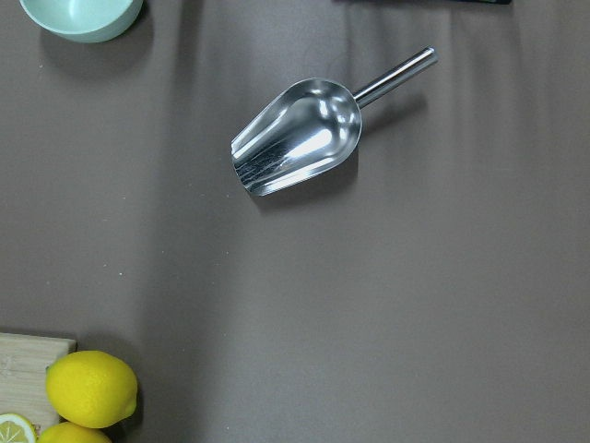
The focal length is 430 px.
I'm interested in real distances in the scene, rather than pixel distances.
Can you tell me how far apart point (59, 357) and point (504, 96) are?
55.6cm

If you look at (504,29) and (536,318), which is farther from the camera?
(504,29)

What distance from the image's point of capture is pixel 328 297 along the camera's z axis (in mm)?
455

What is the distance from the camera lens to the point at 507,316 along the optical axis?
0.449 meters

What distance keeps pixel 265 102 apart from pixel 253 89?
0.020 meters

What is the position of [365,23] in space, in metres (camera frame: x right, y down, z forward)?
(0.080, -0.228, 0.495)

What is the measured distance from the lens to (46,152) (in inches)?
18.99

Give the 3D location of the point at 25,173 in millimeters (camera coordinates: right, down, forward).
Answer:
(-306, -53, 480)

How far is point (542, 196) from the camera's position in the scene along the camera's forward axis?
0.464m

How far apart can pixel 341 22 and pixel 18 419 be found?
54.9 centimetres

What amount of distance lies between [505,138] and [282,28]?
28.3 centimetres

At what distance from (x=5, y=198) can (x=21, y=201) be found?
1.9 centimetres

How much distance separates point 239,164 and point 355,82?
6.43 inches

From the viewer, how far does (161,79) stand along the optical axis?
49.1 cm

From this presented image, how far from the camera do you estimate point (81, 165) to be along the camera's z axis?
0.480 meters

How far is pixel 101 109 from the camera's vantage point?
0.488 metres

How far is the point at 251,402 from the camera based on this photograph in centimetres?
44.3

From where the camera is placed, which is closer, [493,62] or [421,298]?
[421,298]

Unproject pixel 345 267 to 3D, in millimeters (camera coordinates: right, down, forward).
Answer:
(53, 51, 459)

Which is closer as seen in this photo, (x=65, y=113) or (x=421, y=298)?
(x=421, y=298)

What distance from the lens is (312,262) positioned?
460 mm
